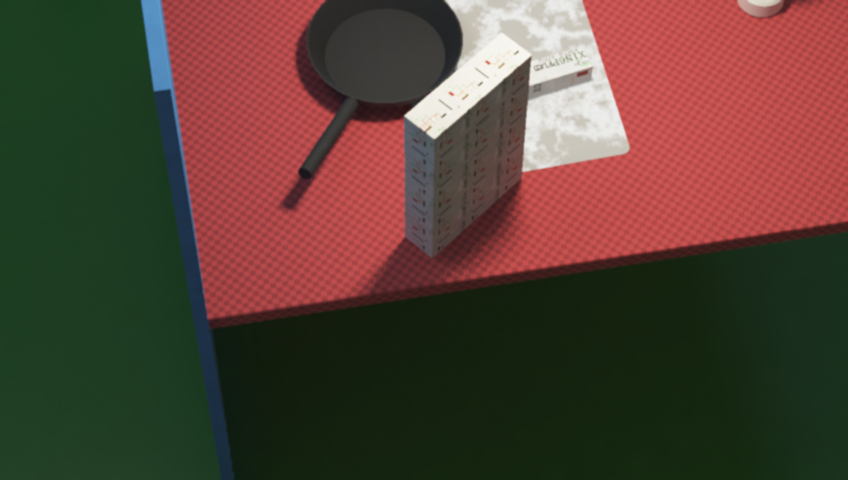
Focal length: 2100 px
Input: The pan at (379, 56) is how far from the camera? Reply in plain English.
Output: From the viewpoint of this photo, the pan at (379, 56) is 3.25 metres away.
Input: i need the depth for the box at (465, 144)
Reply in plain English.
Output: The camera's distance to the box at (465, 144) comes out to 2.89 metres.
Input: I need the actual distance from the pan at (379, 56) to the box at (465, 144), not the on-screen one. Reply in plain English.
Output: As the crow flies, the pan at (379, 56) to the box at (465, 144) is 0.41 metres.
Input: Work out how far the spot at pixel (440, 7) is from the camera's viewpoint. Reply in plain English.
Output: The z-distance from the camera to the spot at pixel (440, 7) is 3.26 metres.
Input: How far from the camera would you say the spot at pixel (449, 65) is? Reply in plain English.
Output: The spot at pixel (449, 65) lies at roughly 3.21 metres from the camera.
Input: Estimate the camera's range to the spot at pixel (449, 260). Reply in plain English.
Output: The spot at pixel (449, 260) sits 3.06 metres from the camera.
